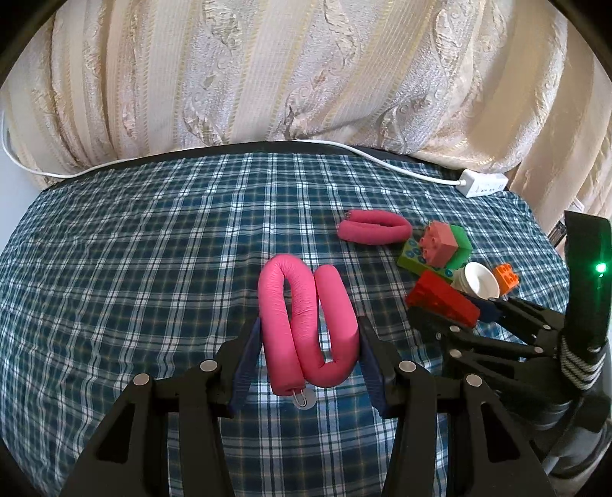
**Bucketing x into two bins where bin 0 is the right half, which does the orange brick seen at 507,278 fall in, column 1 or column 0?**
Column 0

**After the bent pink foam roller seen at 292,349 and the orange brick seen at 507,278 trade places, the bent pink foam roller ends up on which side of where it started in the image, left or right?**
Right

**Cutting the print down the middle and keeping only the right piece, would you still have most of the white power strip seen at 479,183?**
Yes

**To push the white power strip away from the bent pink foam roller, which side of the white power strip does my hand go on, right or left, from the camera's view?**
Left

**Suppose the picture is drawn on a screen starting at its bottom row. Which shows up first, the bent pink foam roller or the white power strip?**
The bent pink foam roller

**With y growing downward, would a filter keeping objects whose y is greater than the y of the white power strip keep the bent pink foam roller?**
Yes

